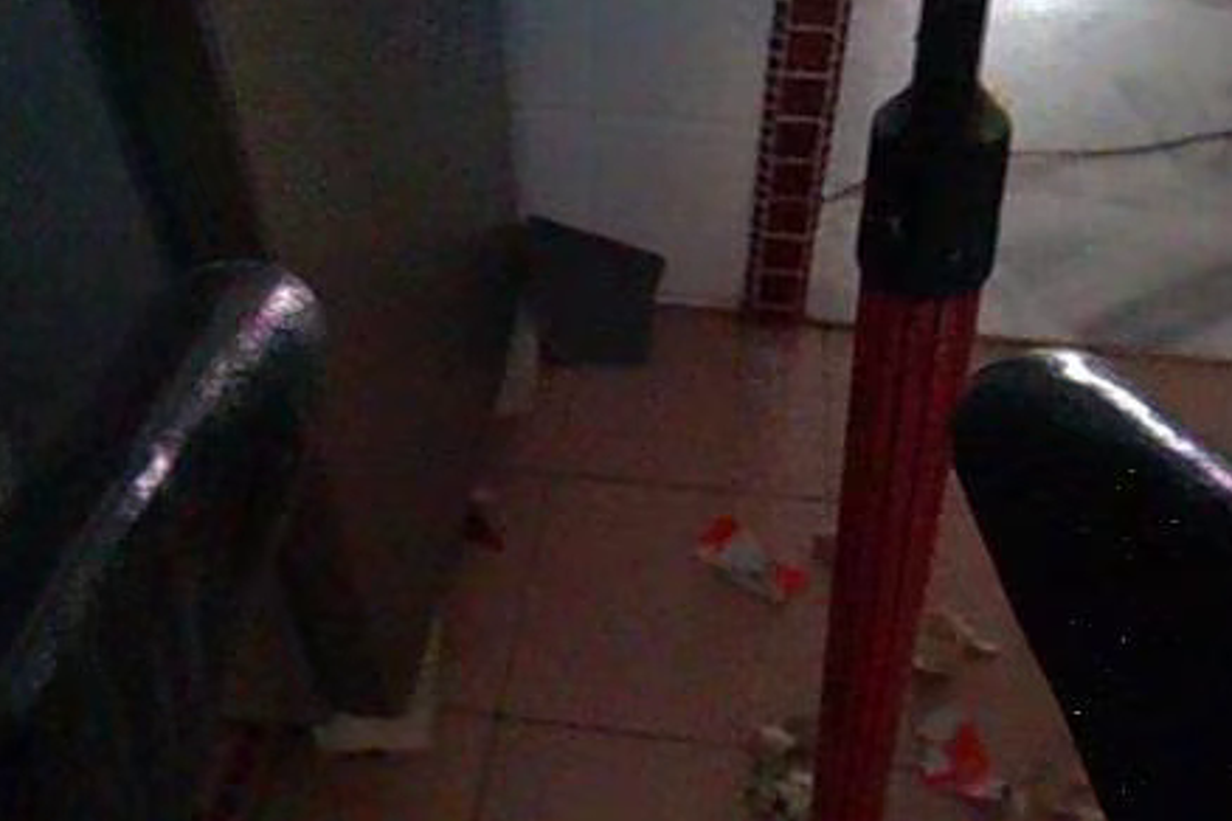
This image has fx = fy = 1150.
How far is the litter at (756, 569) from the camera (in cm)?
108.8
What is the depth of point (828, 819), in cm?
33.7
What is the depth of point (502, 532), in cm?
112.7
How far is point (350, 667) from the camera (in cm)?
83.4
